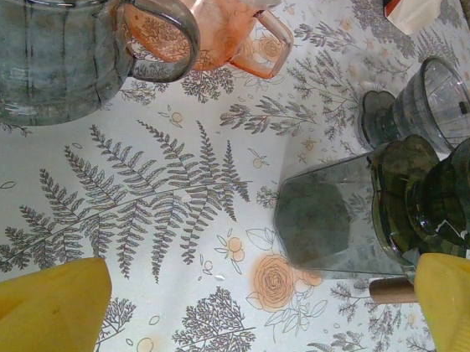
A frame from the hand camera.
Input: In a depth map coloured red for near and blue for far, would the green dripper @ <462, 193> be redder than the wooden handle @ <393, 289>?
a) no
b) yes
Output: b
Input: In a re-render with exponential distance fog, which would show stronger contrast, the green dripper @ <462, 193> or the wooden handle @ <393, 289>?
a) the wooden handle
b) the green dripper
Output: b
